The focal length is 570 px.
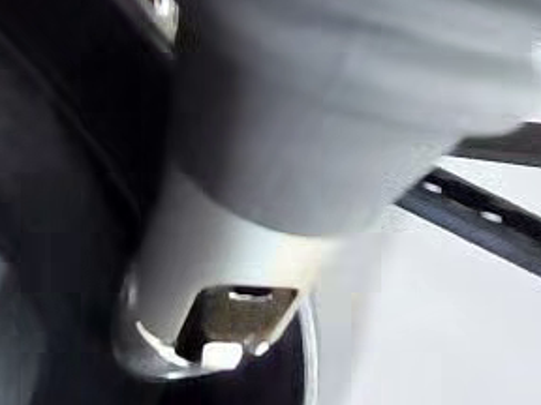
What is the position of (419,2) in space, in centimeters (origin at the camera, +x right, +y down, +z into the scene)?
(1.3, -1.8, 5.0)

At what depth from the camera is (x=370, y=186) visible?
0.217 ft

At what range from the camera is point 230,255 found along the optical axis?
62mm

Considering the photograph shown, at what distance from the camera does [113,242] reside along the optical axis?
9.6 cm

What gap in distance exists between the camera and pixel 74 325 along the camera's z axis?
0.101 m

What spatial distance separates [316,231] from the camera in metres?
0.066

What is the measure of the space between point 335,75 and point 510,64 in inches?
0.75

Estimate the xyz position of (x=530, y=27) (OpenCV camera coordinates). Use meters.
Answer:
(0.024, -0.017, 0.055)

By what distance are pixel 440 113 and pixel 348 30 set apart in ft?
0.055

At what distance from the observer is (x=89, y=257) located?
97 millimetres

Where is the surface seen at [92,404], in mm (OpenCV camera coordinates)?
(-32, 36, 104)

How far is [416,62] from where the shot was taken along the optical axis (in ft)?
0.179

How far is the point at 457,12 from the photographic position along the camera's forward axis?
0.052m

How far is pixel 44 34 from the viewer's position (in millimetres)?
76
